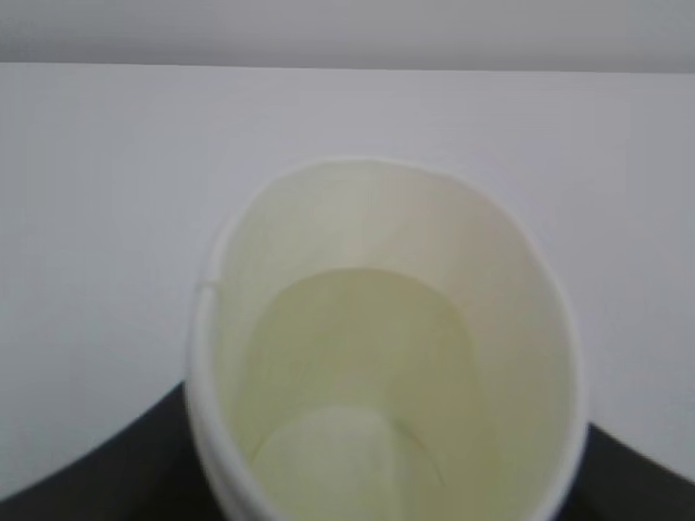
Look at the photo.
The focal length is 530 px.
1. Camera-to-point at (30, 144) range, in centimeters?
29.1 cm.
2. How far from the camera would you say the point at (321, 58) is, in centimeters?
40.4 cm.
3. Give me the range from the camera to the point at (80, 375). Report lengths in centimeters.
18.7 cm.
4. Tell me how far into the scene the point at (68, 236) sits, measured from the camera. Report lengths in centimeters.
23.9 cm.
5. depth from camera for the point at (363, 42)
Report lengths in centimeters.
39.8 cm.
